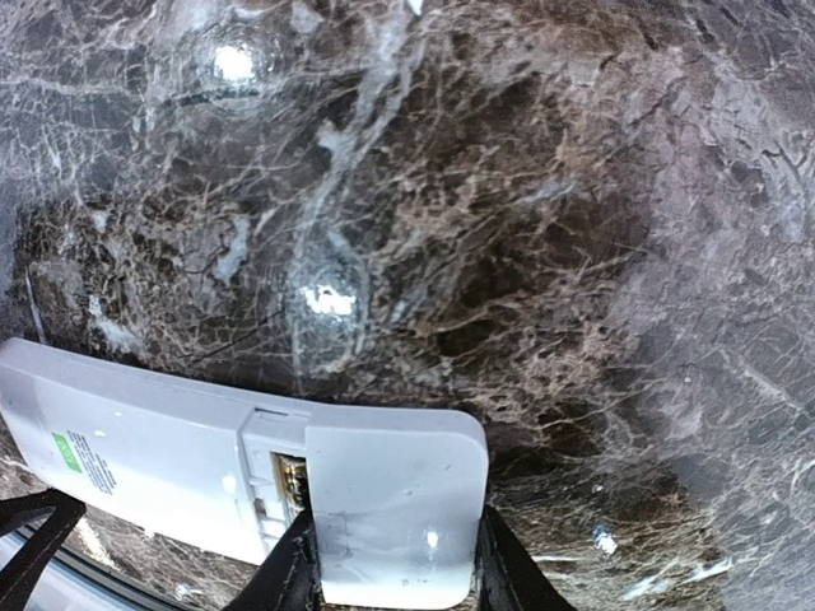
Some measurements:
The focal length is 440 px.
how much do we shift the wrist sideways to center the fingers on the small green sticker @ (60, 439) 9.6 cm left
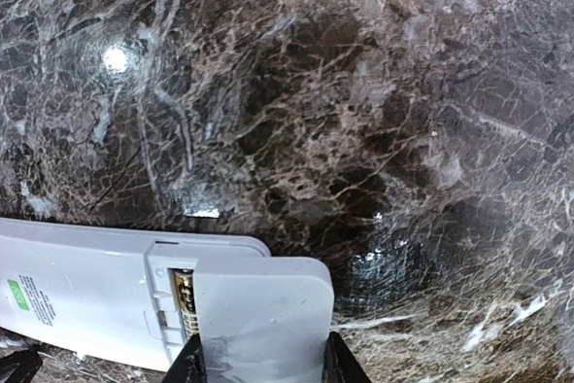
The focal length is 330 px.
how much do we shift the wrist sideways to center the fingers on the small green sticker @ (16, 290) 9.9 cm left
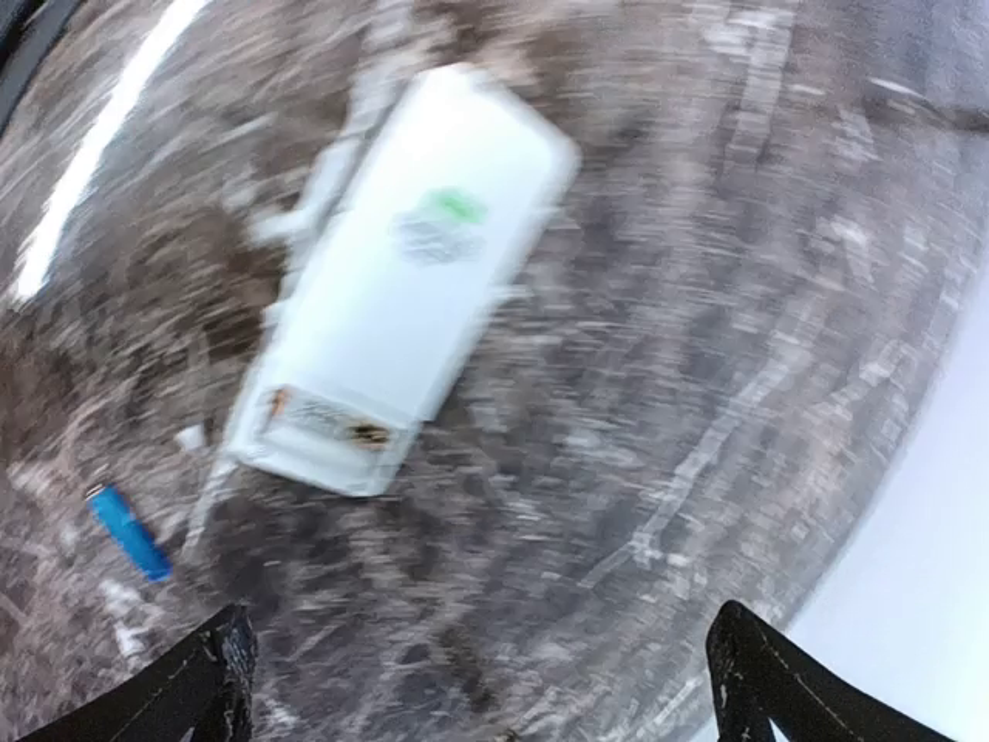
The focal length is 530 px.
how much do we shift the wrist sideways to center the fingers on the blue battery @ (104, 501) 12.9 cm left
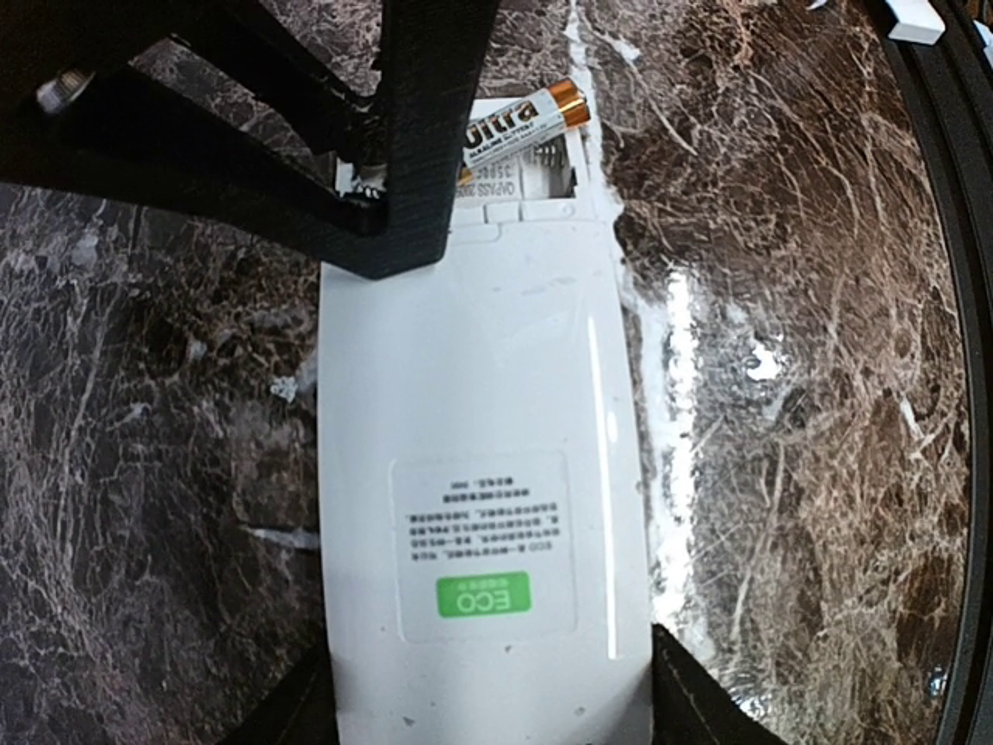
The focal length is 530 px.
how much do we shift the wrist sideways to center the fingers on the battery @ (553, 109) 1.1 cm right
